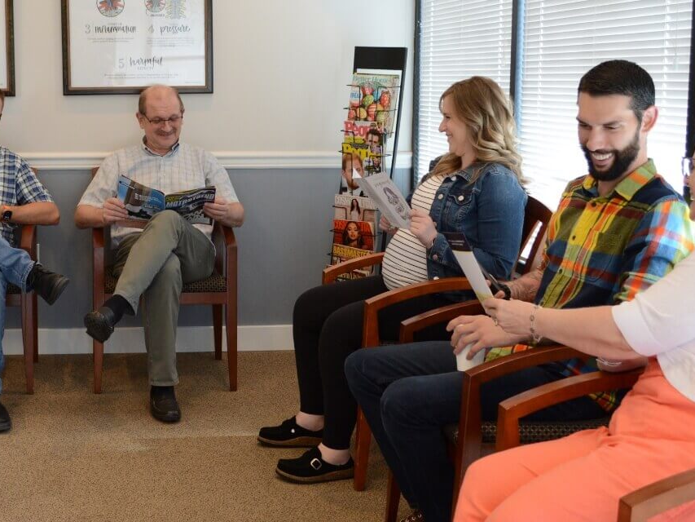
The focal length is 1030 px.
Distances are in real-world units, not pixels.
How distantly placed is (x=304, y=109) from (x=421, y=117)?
53cm

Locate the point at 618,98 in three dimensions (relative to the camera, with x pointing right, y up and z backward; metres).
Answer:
(0.58, 0.35, -2.28)

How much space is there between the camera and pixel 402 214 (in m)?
2.94

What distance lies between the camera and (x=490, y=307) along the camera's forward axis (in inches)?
89.8

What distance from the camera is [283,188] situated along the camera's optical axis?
4.73m

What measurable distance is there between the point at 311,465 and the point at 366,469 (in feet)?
0.59

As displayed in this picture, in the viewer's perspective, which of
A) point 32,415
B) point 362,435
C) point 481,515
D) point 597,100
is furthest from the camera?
point 32,415

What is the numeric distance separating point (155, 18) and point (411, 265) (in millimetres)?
2007

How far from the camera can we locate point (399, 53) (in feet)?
14.2

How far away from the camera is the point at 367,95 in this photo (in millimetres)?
4368

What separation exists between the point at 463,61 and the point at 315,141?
83cm

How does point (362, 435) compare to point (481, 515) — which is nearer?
point (481, 515)

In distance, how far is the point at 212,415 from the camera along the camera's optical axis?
381 centimetres

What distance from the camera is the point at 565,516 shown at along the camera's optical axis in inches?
70.7

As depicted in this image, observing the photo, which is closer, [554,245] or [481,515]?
[481,515]

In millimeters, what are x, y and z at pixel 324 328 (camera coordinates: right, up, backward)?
(-70, -204, -3141)

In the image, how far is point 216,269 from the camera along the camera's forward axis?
4289mm

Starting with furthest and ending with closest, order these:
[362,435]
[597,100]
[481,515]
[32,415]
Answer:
[32,415] → [362,435] → [597,100] → [481,515]

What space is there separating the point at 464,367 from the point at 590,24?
127 centimetres

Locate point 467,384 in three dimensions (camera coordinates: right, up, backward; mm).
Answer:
(251, -260, -2208)

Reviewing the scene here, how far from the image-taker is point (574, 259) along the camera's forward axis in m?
2.39

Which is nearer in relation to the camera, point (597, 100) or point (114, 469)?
point (597, 100)

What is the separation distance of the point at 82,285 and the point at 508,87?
2108 millimetres
